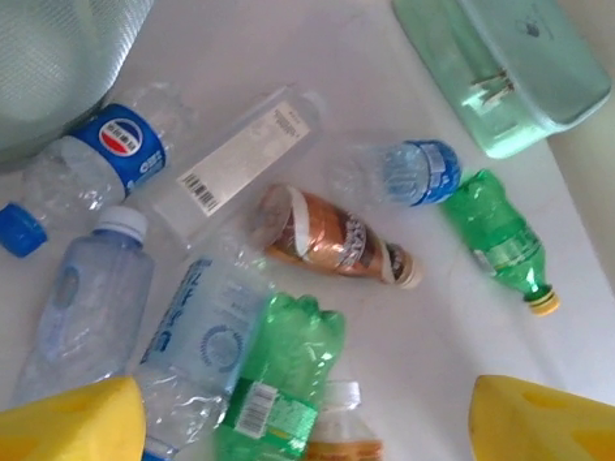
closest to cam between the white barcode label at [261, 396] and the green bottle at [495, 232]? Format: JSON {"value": "white barcode label"}
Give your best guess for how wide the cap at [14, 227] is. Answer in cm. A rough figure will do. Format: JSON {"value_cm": 3}
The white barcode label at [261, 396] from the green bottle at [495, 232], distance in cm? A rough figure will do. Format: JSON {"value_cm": 31}
